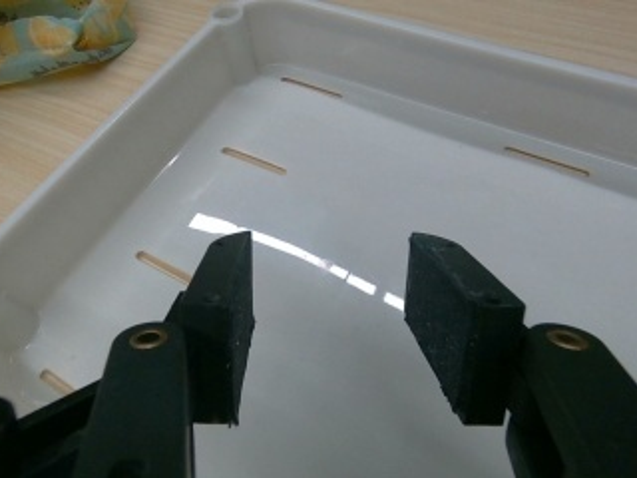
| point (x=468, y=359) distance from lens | 74 mm. |
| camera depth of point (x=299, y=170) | 197 mm. |
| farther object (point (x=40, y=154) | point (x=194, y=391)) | Point (x=40, y=154). |
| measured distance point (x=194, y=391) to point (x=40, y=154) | 198 mm. |
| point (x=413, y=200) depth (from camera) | 186 mm. |
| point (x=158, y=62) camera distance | 248 mm. |
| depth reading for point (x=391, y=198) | 187 mm. |
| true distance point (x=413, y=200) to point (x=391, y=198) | 9 mm. |
